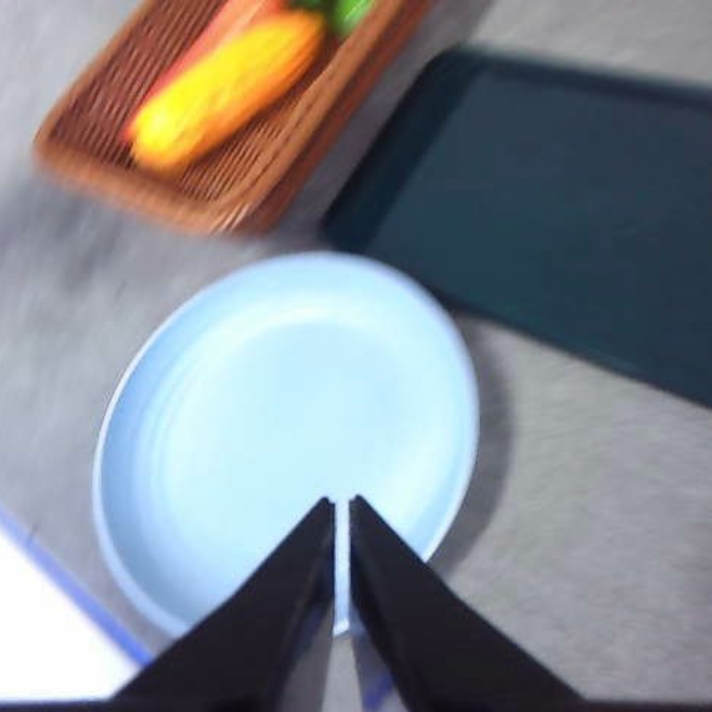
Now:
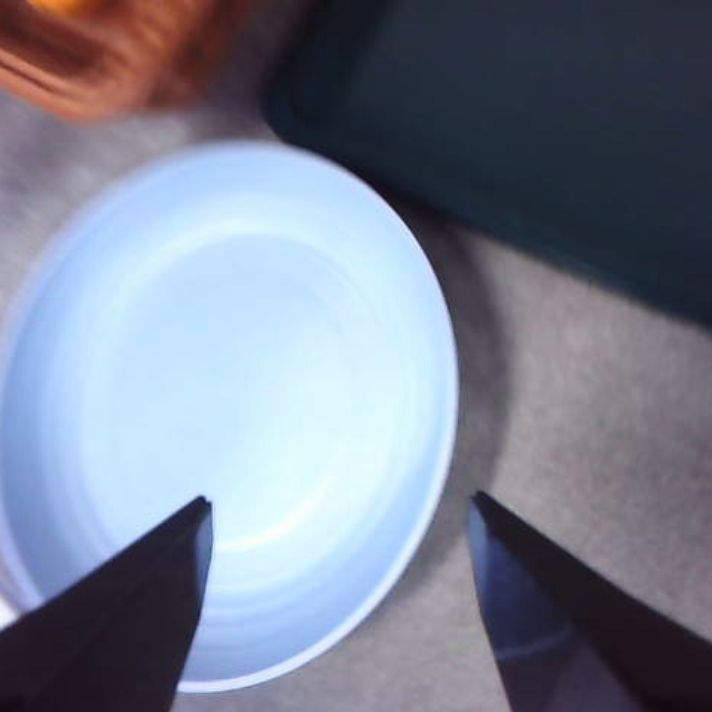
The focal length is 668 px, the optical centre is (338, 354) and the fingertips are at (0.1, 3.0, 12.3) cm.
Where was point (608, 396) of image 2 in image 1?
[583, 431]
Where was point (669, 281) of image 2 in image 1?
[622, 352]
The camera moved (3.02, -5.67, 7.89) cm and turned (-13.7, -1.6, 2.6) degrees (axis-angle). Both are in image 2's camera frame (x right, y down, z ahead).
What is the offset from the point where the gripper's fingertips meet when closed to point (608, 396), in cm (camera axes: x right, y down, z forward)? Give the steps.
Match in image 1: (583, 431)
Lens distortion: small
With the camera's turn undone = (583, 431) rotated by (13.7, 1.6, -2.6) degrees = (605, 259)
Disparity in y = 259 - 396 = -137 px
Pixels from centre = 259 - 354 = -95 px
Depth = (focal length * move down - pixels from centre * move ahead) / disparity = (668 * (-5.67) - (-95) * 7.89) / (-137) = (-3787.56 - (-749.55)) / (-137) = -3038.01 / (-137) = 22.2 cm
Right of the camera = (x - centre x) * depth / focal length = (608 - 338) * 22.2 / 668 = 9.0 cm
Down from the camera = (y - centre y) * depth / focal length = (396 - 354) * 22.2 / 668 = 1.4 cm
Offset = (right, down, depth) - fingertips = (9.0, 1.4, 22.2) - (0.1, 3.0, 12.3) = (8.9, -1.6, 9.9) cm
Would the fingertips close on that exact spot? no
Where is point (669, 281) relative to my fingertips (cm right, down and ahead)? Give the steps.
Match in image 1: (622, 352)
Lens distortion: small
With the camera's turn undone = (622, 352) rotated by (13.7, 1.6, -2.6) degrees = (650, 174)
Disparity in y = 174 - 281 = -107 px
Pixels from centre = 174 - 354 = -180 px
Depth = (focal length * move down - pixels from centre * move ahead) / disparity = (668 * (-5.67) - (-180) * 7.89) / (-107) = (-3787.56 - (-1420.2)) / (-107) = -2367.36 / (-107) = 22.1 cm
Right of the camera ~ 10.8 cm
Down from the camera ~ -2.4 cm
Offset = (right, down, depth) - fingertips = (10.8, -2.4, 22.1) - (0.1, 3.0, 12.3) = (10.7, -5.4, 9.8) cm
Would the fingertips close on that exact spot? no
